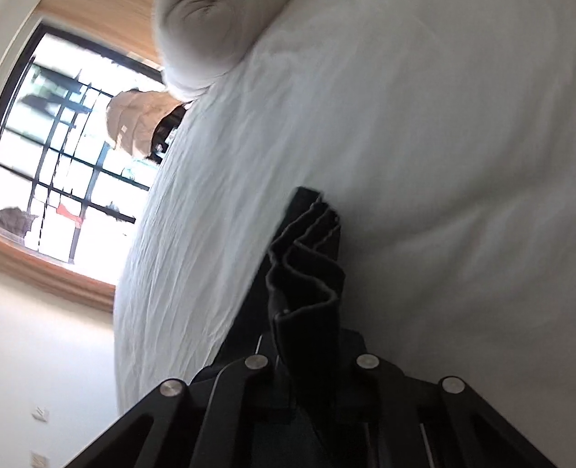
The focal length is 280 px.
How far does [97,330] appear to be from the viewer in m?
1.88

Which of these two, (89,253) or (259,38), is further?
(89,253)

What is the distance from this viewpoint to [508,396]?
3.63 inches

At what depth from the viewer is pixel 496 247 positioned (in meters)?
0.12

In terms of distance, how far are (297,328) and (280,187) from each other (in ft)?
0.80

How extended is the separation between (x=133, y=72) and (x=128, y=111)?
0.66 metres

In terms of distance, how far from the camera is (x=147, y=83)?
213.9cm

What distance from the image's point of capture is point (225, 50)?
739 millimetres

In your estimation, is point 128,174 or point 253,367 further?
point 128,174

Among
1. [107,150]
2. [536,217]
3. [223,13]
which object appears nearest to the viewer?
[536,217]

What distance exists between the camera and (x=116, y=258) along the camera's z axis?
248.3cm

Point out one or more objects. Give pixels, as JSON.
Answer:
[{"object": "window", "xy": [55, 145]}, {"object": "pants", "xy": [308, 274]}]

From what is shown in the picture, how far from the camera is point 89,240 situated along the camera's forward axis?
229.6cm

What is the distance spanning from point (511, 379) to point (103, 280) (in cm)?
279.3

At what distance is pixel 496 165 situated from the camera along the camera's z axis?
134mm

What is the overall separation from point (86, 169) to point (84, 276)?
961 millimetres

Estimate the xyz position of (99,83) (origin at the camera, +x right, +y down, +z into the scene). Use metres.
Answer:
(-1.768, -1.364, 1.917)

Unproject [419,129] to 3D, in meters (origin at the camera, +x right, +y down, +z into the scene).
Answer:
(0.100, -0.080, 0.189)
